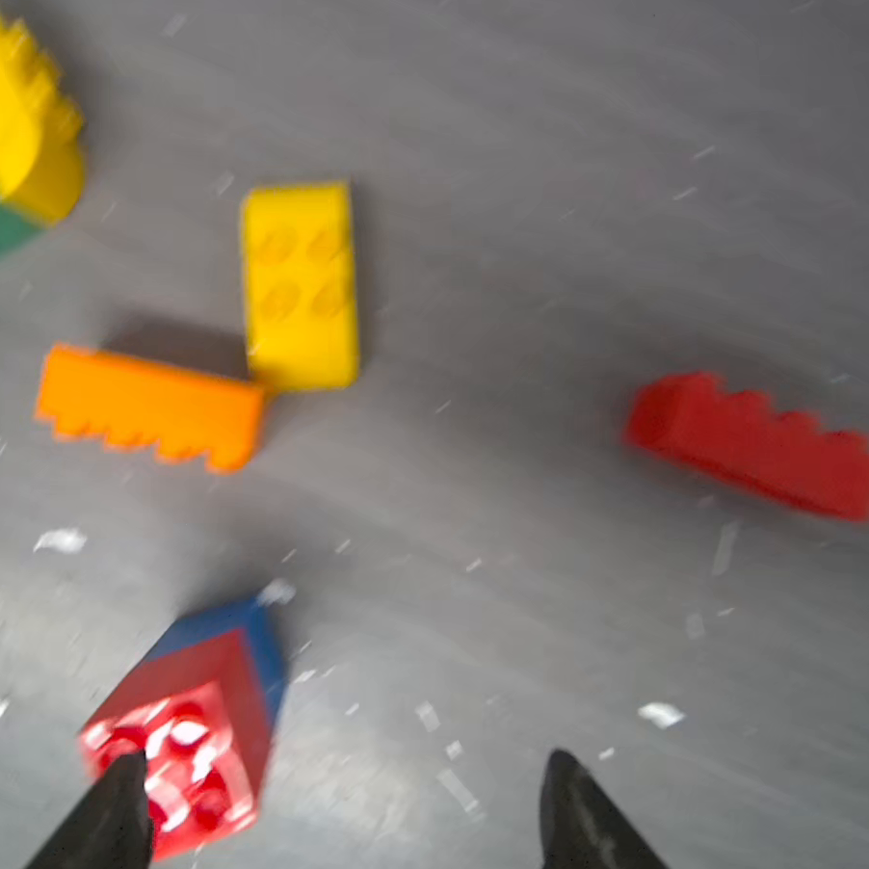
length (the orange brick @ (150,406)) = 6.5 centimetres
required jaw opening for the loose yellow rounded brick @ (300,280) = 3.4 centimetres
